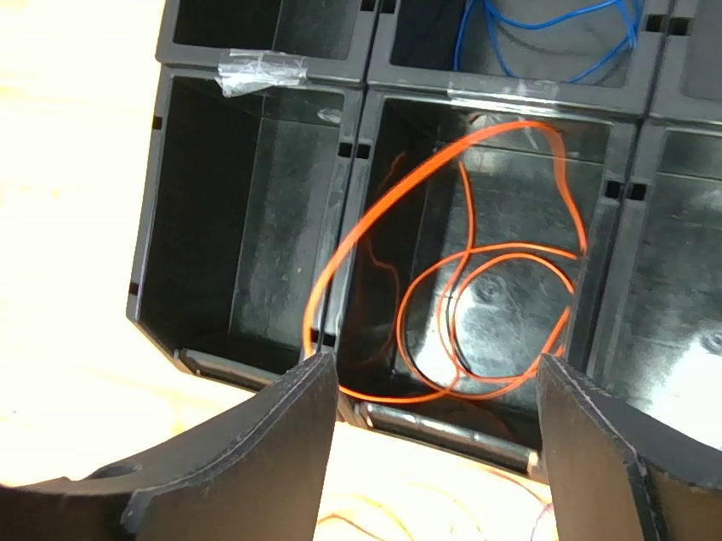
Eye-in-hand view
Input: How much further along its pointing direction must the tool tip go to reach the level of the black compartment tray at pixel x=320, y=31?
[A] 41.0 cm [B] 26.5 cm [C] 63.3 cm [D] 97.7 cm
Output: [B] 26.5 cm
Input: Which way to the black compartment tray at pixel x=320, y=31 from the tool tip, left or right?
[A] left [B] right
Output: [A] left
